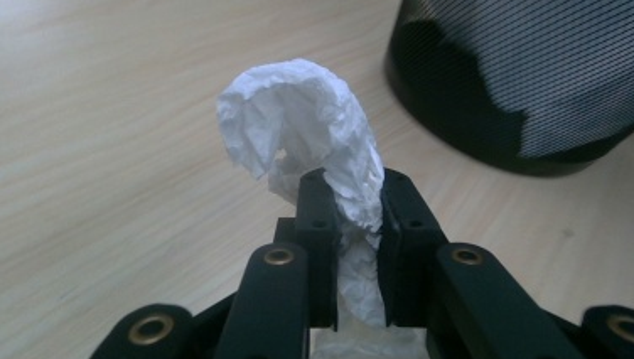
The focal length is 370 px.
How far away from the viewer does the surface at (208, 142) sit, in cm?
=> 20.5
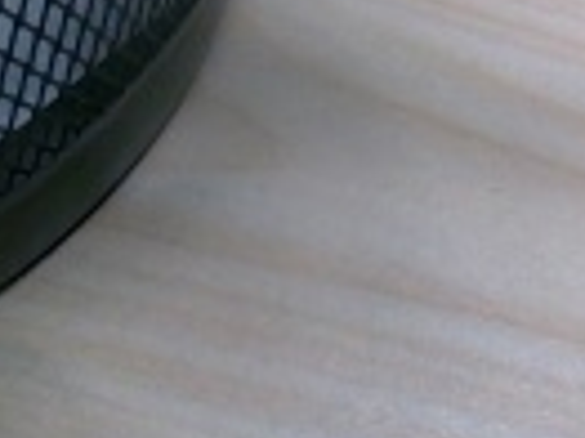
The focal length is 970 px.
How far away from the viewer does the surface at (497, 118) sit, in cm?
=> 16.4
